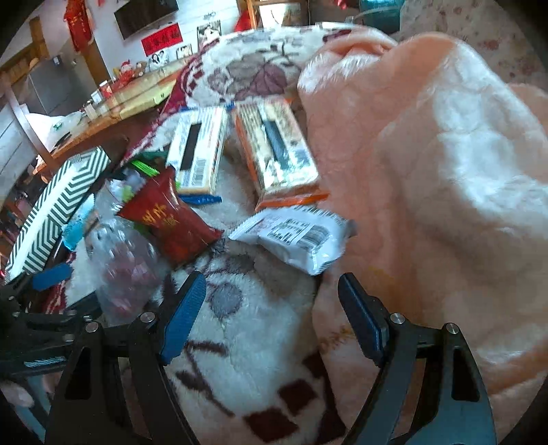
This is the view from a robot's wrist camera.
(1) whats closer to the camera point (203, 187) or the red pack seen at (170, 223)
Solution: the red pack seen at (170, 223)
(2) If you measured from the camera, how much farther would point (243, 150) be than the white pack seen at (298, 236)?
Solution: approx. 7.3 centimeters
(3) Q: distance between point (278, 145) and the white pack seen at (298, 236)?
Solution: approx. 9.4 centimeters
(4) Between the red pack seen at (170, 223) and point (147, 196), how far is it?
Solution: approx. 2.4 centimeters
